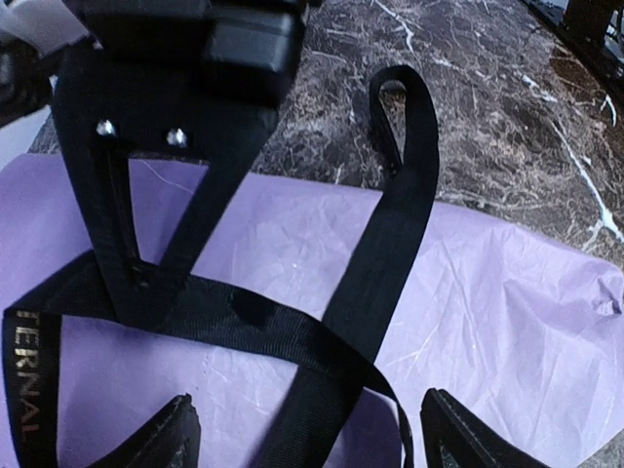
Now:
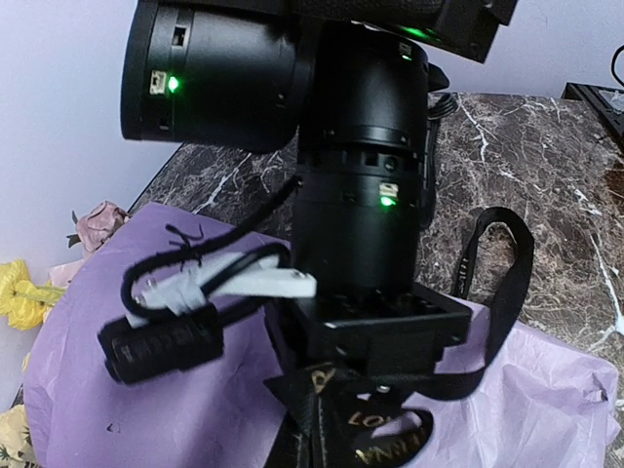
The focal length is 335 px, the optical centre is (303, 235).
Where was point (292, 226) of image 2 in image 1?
moved
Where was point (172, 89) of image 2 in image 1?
moved
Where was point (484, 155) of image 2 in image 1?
[411, 45]
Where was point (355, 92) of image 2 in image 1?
moved
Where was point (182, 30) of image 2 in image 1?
moved
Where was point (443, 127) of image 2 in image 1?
[357, 21]
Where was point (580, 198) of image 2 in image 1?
[530, 85]
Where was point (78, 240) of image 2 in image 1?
out of view
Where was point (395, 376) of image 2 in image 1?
on the gripper
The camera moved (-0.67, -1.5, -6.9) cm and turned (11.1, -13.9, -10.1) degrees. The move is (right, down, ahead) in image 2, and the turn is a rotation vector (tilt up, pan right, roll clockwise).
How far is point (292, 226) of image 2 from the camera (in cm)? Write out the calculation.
Match in image 1: it moved, so can't triangulate
Depth ≈ 13.7 cm
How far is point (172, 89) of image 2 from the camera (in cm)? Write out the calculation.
Match in image 1: it moved, so can't triangulate
Depth ≈ 8.7 cm
